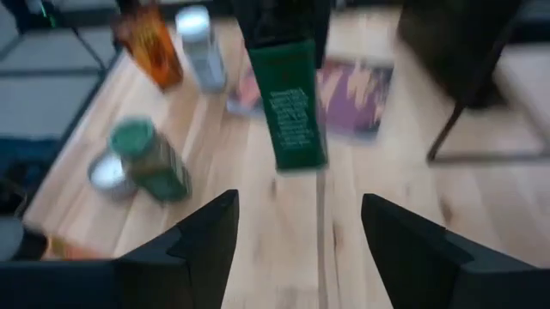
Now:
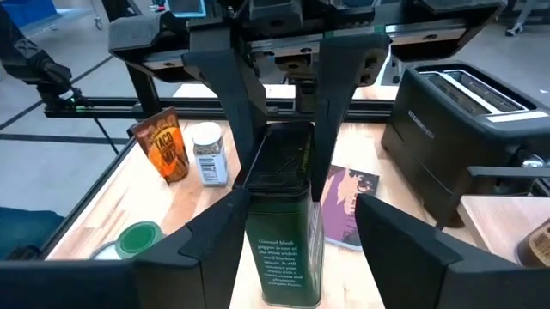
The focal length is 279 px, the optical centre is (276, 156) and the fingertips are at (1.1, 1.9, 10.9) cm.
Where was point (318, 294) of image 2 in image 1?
[325, 155]
